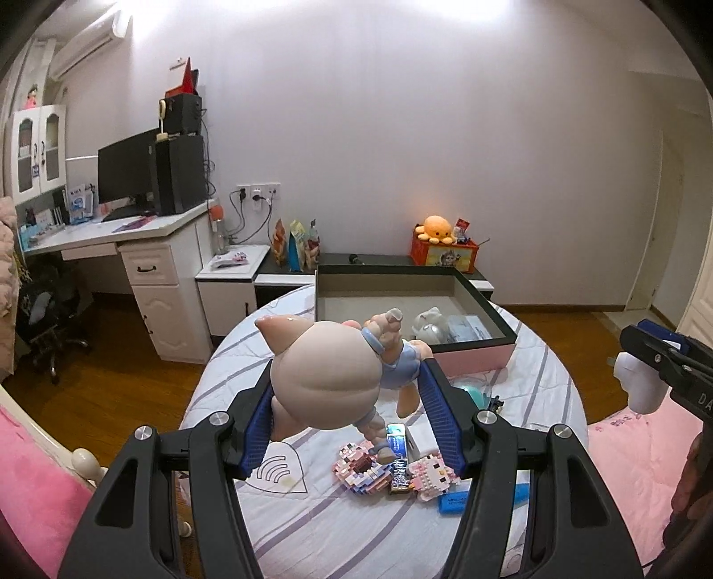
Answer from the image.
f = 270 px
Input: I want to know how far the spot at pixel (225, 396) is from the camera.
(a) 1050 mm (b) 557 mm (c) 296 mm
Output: c
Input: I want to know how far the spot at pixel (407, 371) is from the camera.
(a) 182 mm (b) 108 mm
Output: b
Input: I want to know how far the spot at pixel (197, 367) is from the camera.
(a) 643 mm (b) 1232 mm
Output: b
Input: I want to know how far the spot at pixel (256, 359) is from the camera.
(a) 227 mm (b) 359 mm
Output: b
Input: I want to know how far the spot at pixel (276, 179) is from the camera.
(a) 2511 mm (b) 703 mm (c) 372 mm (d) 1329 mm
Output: d
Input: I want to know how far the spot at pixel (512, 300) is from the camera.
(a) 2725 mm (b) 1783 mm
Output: b
